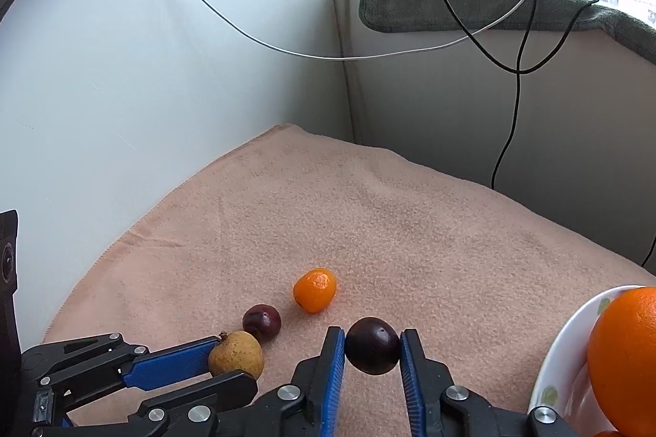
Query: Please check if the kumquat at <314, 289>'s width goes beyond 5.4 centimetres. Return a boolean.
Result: false
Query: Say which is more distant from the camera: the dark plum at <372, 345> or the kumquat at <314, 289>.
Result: kumquat
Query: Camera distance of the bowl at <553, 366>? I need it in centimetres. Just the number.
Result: 11.2
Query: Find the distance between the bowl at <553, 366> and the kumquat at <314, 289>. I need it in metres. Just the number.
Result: 0.136
